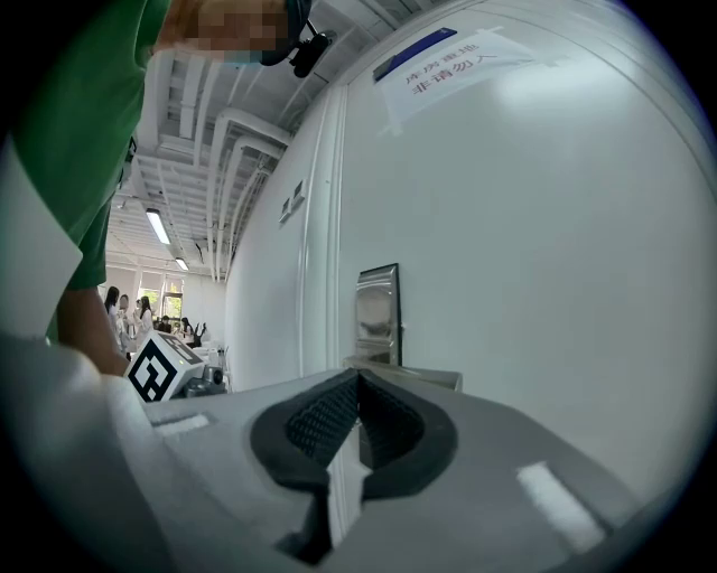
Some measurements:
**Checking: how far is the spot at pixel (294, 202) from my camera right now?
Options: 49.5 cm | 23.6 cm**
49.5 cm

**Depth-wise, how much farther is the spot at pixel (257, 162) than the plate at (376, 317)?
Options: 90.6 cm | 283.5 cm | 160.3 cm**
90.6 cm

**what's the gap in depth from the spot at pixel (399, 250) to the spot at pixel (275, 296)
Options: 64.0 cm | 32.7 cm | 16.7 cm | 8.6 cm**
32.7 cm

